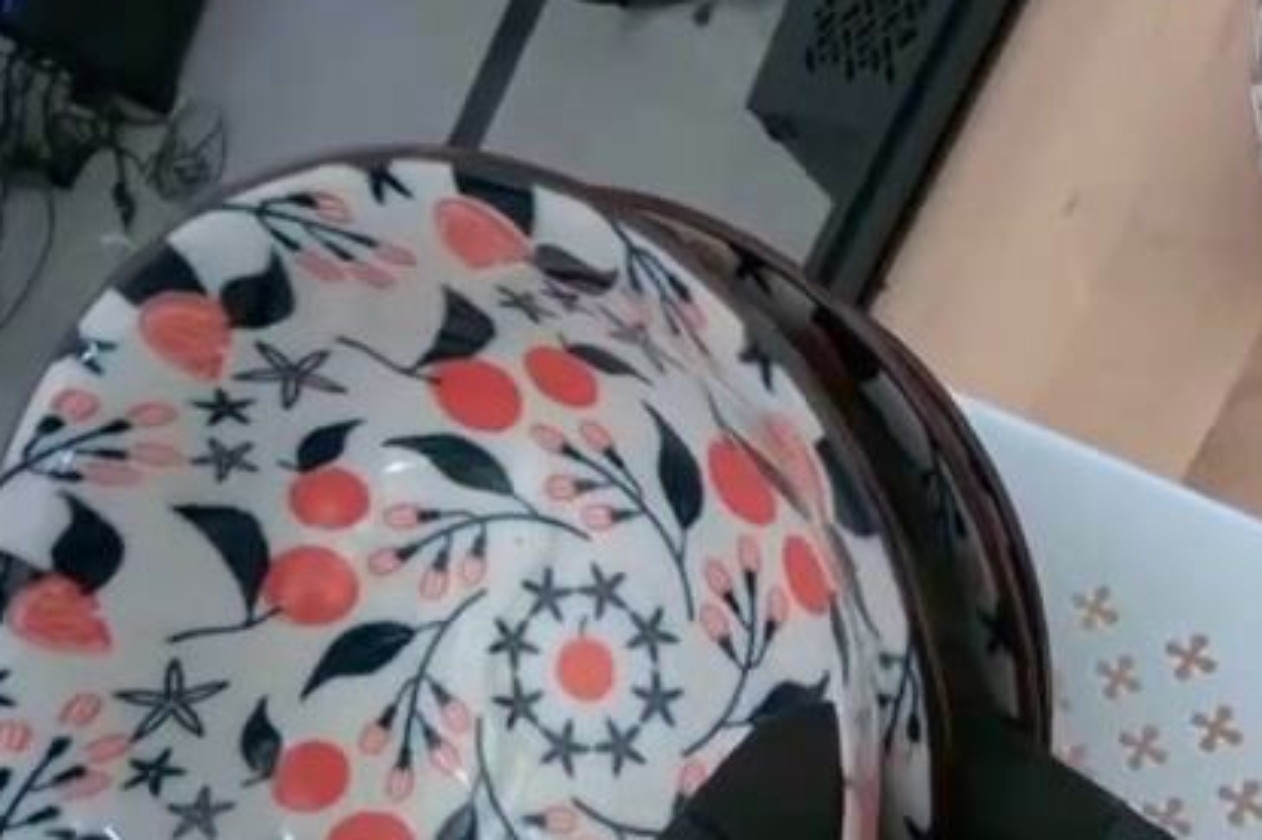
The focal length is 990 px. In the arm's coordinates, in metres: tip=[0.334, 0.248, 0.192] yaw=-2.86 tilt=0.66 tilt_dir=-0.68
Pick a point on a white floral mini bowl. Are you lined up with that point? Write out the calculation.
White floral mini bowl: at (421, 567)
Going straight down, the gripper lands at: (1076, 719)
Offset right in the image ≈ -0.073 m
Offset up in the image ≈ 0.023 m
Image right, in the arm's axes = (cos(yaw), sin(yaw)) = (cos(-2.86), sin(-2.86)) = (-0.961, -0.278)
Image up, in the arm's axes = (-sin(yaw), cos(yaw)) = (0.278, -0.961)
Move = offset right × image right + offset up × image up = -0.073 × (-0.961, -0.278) + 0.023 × (0.278, -0.961) = (0.077, -0.002) m
Target = tip + move = (0.334, 0.248) + (0.077, -0.002) = (0.411, 0.246) m
Length of the move = √(0.077² + (-0.002)²) = 0.077 m
Lined up (within 0.02 m)? 0.077 ≥ 0.02, so no
